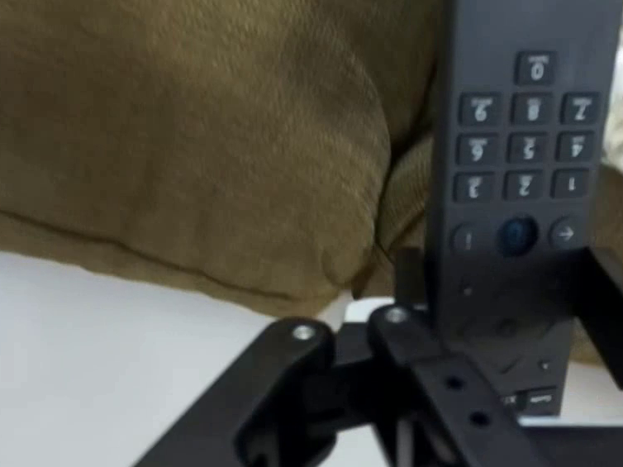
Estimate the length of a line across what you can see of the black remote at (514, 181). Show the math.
Real span ≈ 4.3 cm
Endpoints: (432, 170), (593, 192)
Span in pixels = √((593 - 432)² + (192 - 170)²) = 162 px
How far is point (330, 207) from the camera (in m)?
0.38
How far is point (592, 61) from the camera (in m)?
0.15
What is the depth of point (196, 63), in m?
0.34
